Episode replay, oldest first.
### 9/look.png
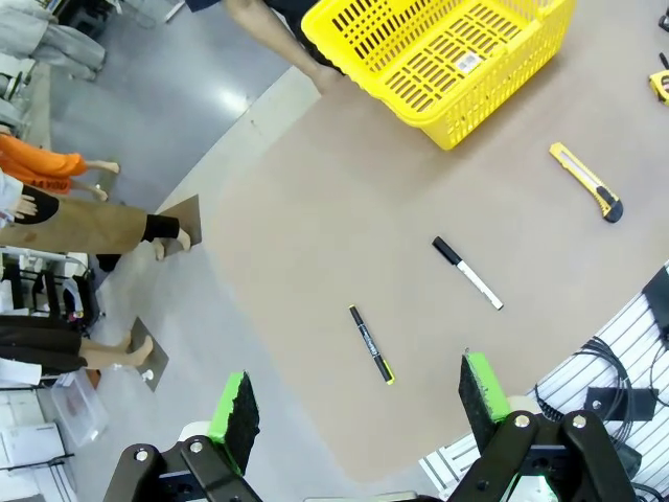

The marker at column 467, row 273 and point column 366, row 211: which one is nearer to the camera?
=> The marker at column 467, row 273.
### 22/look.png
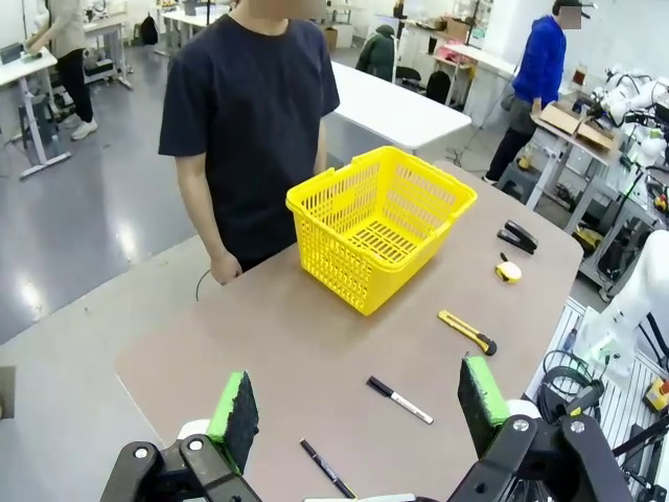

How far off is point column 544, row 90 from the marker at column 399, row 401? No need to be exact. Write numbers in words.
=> Two thousand three hundred twenty-seven millimetres.
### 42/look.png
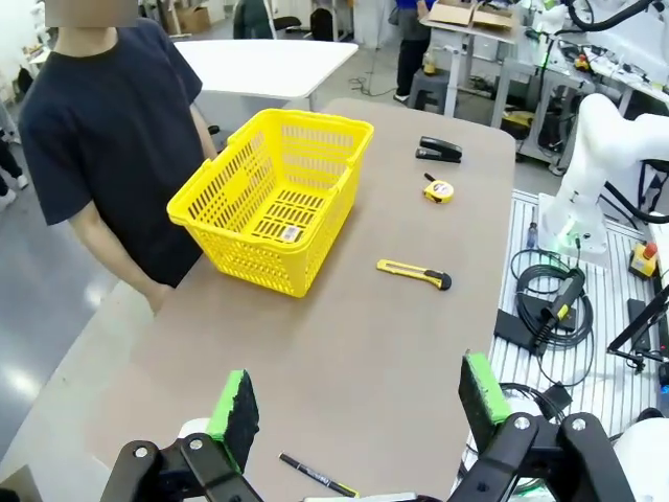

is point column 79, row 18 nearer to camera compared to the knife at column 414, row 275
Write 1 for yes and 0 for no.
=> 1
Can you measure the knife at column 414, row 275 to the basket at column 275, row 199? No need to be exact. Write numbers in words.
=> Three hundred sixty-two millimetres.
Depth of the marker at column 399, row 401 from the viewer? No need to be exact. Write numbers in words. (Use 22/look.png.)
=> Six hundred seventeen millimetres.
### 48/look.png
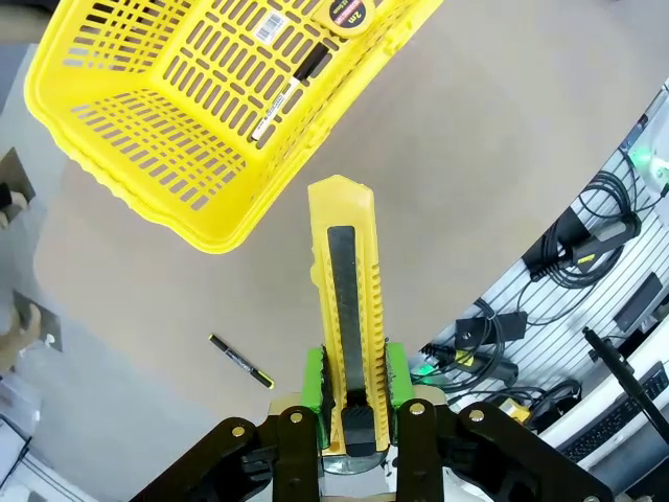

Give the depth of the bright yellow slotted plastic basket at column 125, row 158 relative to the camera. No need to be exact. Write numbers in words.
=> Two hundred eighty-six millimetres.
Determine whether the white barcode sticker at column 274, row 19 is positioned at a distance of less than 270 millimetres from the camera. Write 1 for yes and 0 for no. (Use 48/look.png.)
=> 0
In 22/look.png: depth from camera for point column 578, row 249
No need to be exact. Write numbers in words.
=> One thousand twenty-eight millimetres.
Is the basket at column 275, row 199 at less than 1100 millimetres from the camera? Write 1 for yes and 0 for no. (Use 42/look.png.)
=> 1
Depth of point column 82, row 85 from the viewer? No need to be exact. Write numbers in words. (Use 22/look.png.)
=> Two thousand five hundred forty-seven millimetres.
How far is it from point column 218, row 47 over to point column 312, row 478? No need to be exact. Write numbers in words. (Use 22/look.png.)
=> Eight hundred seven millimetres.
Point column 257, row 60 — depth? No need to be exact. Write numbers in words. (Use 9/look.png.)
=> Two thousand one millimetres.
